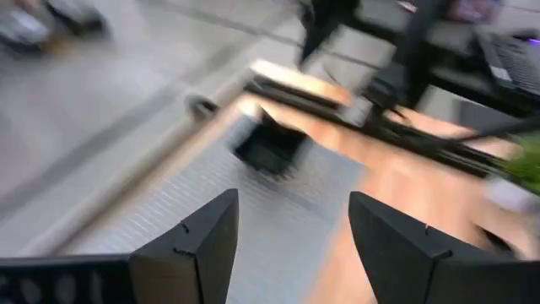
* **the surface at (60, 205) depth value:** 5ft
* **the surface at (22, 127) depth value:** 6ft
* **the surface at (49, 67) depth value:** 7ft
* **sensor-to-surface at (176, 40) distance:** 9ft
* **greater camera distance (the surface at (135, 119), the surface at (339, 195)):** The surface at (135, 119)
